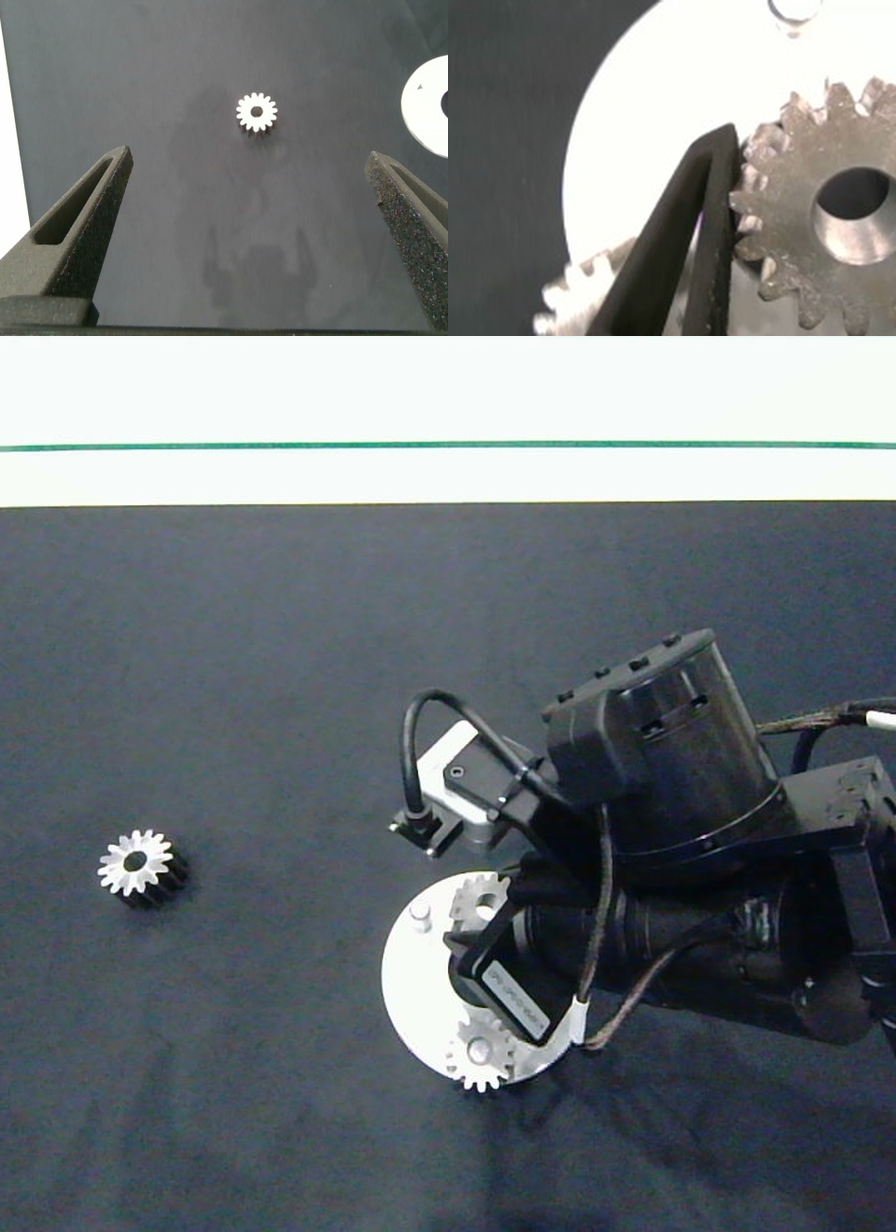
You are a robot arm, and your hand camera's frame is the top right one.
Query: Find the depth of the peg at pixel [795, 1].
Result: I'd estimate 6.0 inches.
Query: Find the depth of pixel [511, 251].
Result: I'd estimate 8.2 inches.
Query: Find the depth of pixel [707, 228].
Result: I'd estimate 3.7 inches.
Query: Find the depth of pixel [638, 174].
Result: I'd estimate 7.5 inches.
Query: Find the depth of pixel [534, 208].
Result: I'd estimate 8.1 inches.
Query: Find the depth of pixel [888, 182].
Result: I'd estimate 4.1 inches.
